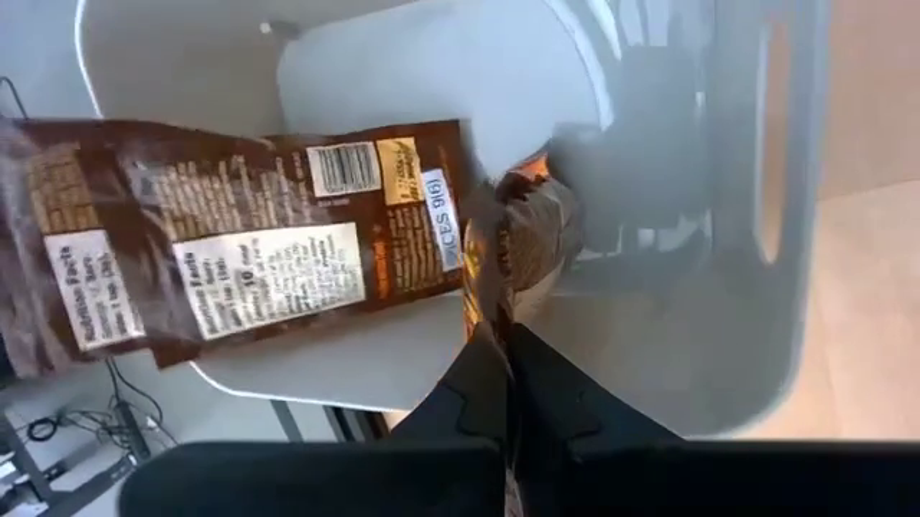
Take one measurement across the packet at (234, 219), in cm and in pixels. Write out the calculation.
Physical size ≈ 7.4 cm
Edge pixels: (234, 137), (234, 342)
Size in pixels = 342 − 137 = 205 px
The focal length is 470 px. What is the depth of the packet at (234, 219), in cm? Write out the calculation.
Depth = focal length × physical size ÷ size in pixels = 470 × 7.4 ÷ 205 = 17.0 cm
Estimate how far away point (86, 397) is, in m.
1.97
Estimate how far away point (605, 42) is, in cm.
16.1
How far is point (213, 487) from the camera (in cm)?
3.5
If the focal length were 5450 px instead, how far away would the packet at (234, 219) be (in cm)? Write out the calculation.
Depth = focal length × physical size ÷ size in pixels = 5450 × 7.4 ÷ 205 = 196.7 cm
